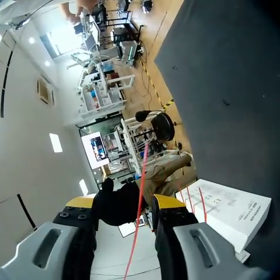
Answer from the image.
[request] What's the depth to point (204, 196) in feet?
[reply] 0.9
[request] What's the depth to point (117, 240) in feet?
[reply] 8.7
[request] What's the depth to point (141, 62) in feet?
[reply] 6.7
[request] What's the depth to point (152, 146) in feet?
[reply] 9.7
[request] What's the depth to point (156, 161) in feet?
[reply] 6.4
[request] What's the depth to point (20, 142) in feet?
[reply] 4.6
[request] How far away from the viewer does point (42, 82) sit in feet?
[reply] 8.6
